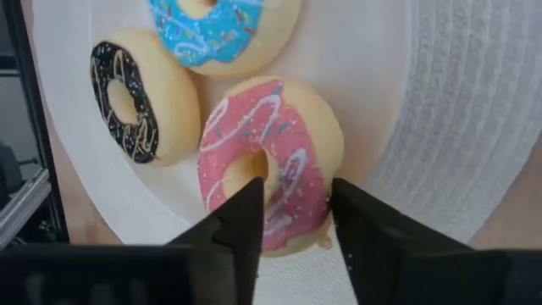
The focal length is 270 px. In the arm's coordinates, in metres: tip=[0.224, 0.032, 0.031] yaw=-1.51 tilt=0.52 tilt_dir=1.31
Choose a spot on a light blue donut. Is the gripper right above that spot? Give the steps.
Light blue donut: pixel (213, 37)
Going straight down, the gripper lands at: (296, 198)
Offset right in the image ~ -0.039 m
Offset up in the image ~ 0.063 m
Image right, in the arm's axes = (cos(yaw), sin(yaw)) = (cos(-1.51), sin(-1.51)) = (0.061, -0.998)
Image up, in the arm's axes = (-sin(yaw), cos(yaw)) = (0.998, 0.061)
Move = offset right * image right + offset up * image up = -0.039 * (0.061, -0.998) + 0.063 * (0.998, 0.061) = (0.060, 0.043) m
Target = tip + move = (0.224, 0.032) + (0.060, 0.043) = (0.284, 0.075) m
Distance to move = sqrt(0.060**2 + 0.043**2) = 0.074 m
Lined up (within 0.02 m)? 0.074 >= 0.02, so no
